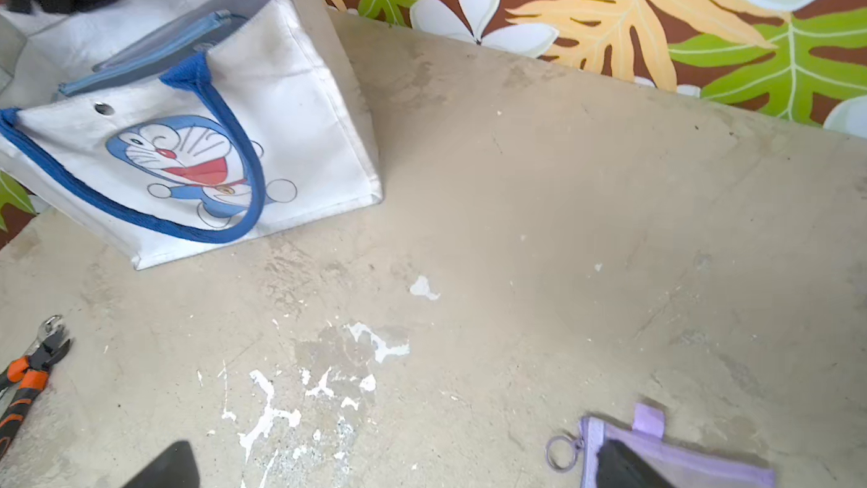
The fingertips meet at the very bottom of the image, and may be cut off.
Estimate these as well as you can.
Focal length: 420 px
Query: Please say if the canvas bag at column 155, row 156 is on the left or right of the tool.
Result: left
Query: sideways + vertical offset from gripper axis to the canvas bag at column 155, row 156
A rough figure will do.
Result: 22 cm to the left and 3 cm down
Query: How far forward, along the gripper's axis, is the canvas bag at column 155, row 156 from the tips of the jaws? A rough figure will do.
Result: 30 cm
